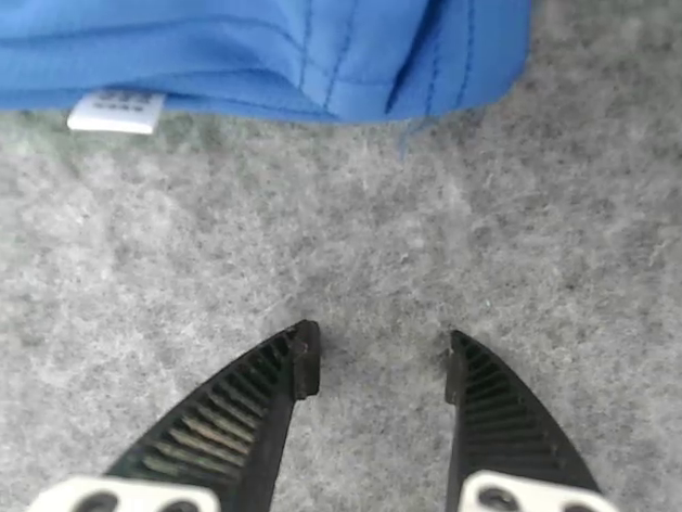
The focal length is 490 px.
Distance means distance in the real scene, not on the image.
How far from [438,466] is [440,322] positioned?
1.60 inches

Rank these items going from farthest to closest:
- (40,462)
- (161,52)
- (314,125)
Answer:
(40,462) → (314,125) → (161,52)

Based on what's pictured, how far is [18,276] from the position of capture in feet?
0.387

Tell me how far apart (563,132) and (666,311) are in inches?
2.06

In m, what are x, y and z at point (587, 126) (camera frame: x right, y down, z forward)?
(0.055, -0.029, 0.109)

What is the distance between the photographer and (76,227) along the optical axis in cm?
11.5

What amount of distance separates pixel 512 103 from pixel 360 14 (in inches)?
1.83

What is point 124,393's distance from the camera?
125mm

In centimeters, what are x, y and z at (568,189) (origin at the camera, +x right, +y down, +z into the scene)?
(5.3, -1.5, 11.2)

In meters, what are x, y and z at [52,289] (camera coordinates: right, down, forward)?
(-0.069, 0.008, 0.119)

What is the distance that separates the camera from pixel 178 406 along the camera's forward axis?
94mm

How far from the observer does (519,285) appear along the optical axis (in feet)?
0.386

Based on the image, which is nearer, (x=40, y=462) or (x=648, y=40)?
(x=648, y=40)

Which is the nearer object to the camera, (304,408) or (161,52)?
(161,52)

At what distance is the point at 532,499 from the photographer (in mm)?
72

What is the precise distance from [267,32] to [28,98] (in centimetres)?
5.0

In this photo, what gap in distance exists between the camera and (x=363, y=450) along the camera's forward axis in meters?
0.129

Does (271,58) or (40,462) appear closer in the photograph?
(271,58)

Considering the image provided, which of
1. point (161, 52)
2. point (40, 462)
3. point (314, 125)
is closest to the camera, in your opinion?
point (161, 52)

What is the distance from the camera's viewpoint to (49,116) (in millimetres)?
109

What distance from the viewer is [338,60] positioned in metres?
0.083

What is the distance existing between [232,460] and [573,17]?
11.1cm
